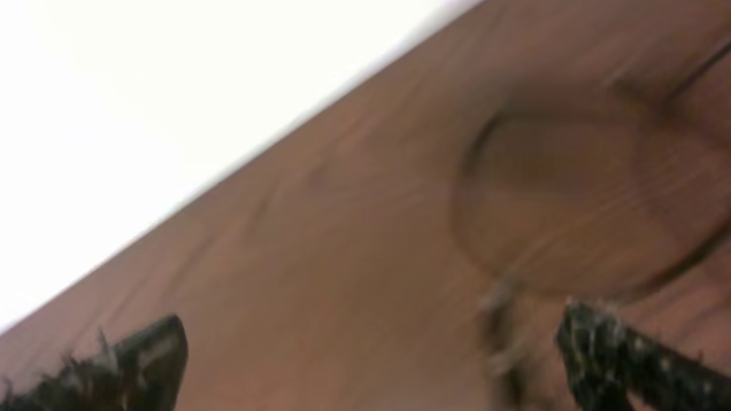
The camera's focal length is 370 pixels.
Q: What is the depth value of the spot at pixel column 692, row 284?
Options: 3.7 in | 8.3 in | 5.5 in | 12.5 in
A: 8.3 in
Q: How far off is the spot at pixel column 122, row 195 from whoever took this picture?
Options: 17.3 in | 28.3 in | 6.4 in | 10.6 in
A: 17.3 in
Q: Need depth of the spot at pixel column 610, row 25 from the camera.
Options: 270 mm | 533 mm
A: 270 mm
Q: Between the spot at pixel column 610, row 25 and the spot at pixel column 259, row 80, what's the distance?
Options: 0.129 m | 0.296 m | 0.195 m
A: 0.296 m
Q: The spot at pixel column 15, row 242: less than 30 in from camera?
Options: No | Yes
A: Yes
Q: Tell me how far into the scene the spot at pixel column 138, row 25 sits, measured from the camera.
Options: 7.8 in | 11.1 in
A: 11.1 in
